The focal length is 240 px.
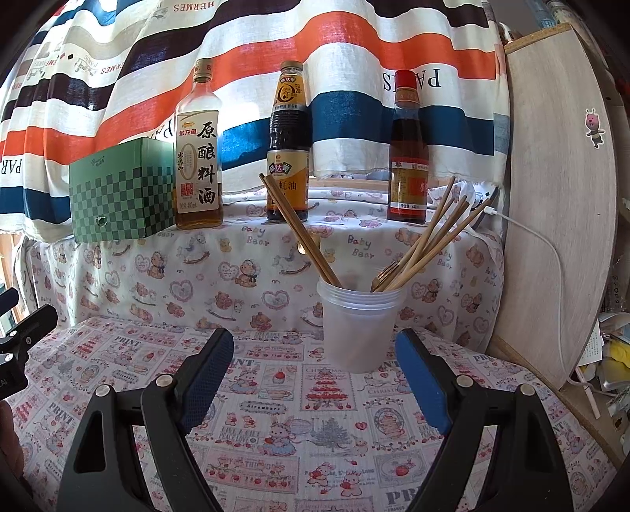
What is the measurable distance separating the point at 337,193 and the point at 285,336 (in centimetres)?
24.7

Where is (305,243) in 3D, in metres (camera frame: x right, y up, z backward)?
(-0.008, 0.019, -0.213)

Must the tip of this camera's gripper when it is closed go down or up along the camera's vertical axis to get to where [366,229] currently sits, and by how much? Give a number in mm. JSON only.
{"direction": "up", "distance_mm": 82}

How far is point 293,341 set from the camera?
311 millimetres

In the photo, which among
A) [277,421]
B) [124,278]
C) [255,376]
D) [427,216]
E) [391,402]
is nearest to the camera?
[277,421]

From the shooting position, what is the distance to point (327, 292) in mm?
236

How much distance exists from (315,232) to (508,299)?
0.321m

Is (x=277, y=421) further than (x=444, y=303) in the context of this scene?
No

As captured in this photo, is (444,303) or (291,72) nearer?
(291,72)

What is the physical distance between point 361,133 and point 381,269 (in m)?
0.176

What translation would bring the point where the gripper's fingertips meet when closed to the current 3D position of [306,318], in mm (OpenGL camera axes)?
(-13, -35, -197)

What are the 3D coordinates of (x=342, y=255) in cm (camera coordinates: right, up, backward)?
(3.4, 1.3, -30.0)

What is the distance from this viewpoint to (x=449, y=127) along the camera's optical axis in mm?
274

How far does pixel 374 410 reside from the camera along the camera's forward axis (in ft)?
0.642

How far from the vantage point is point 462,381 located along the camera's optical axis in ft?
0.217

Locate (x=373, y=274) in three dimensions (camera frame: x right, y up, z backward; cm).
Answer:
(7.4, -1.2, -30.5)

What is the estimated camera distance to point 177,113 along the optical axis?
0.779ft

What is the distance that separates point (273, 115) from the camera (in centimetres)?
28.1

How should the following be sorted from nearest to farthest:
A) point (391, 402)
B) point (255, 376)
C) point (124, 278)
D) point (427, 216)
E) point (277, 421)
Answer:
point (277, 421) → point (391, 402) → point (255, 376) → point (124, 278) → point (427, 216)

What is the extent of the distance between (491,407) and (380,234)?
261mm

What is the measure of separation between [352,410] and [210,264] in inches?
9.50

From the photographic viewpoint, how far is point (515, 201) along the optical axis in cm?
26.8

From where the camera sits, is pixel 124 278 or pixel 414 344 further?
pixel 124 278

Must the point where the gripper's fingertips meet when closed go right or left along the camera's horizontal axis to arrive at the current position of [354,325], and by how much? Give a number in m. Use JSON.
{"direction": "right", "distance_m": 0.037}

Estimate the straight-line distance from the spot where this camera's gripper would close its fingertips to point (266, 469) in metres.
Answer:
0.124

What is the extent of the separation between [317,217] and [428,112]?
0.807 ft

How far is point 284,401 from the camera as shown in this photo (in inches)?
8.20
